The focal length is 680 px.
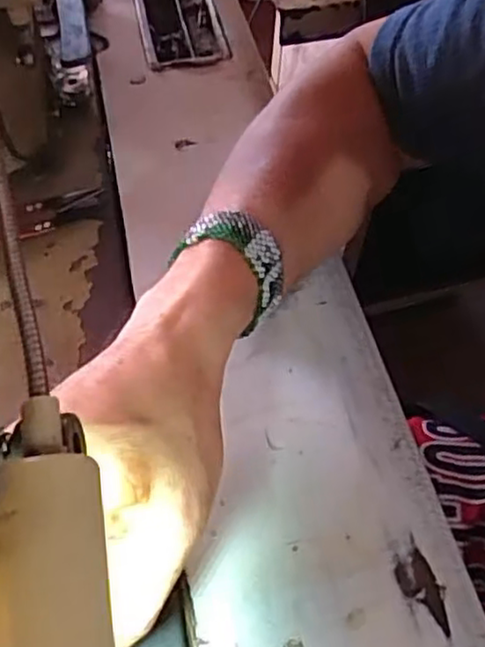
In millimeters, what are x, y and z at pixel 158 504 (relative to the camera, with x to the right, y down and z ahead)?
(-29, 62, 243)

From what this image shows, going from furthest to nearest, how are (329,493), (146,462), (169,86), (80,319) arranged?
(169,86)
(80,319)
(329,493)
(146,462)

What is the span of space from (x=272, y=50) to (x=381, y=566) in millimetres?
470

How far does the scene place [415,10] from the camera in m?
0.355

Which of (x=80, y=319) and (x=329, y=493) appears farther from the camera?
(x=80, y=319)

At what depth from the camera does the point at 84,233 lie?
0.385m

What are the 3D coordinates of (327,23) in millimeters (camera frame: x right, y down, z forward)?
(79, -279, 603)

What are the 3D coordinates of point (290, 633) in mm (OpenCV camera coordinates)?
(18, 120, 285)

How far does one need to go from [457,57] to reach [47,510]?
27.9 cm

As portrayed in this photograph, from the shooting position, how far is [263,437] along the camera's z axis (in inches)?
12.87

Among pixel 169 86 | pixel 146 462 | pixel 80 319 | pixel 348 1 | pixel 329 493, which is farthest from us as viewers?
pixel 348 1

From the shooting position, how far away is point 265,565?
0.298 m

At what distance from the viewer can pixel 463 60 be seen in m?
0.317

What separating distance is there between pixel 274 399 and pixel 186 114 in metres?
0.213

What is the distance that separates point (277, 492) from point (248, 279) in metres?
0.096

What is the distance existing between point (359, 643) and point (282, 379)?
0.380 ft

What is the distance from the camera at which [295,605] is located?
0.950ft

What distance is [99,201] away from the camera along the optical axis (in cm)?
39.9

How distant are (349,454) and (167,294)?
0.114 m

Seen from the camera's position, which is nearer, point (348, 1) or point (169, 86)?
point (169, 86)

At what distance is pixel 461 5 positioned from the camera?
0.321 meters

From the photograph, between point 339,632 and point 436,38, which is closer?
point 339,632

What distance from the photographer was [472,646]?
11.50 inches
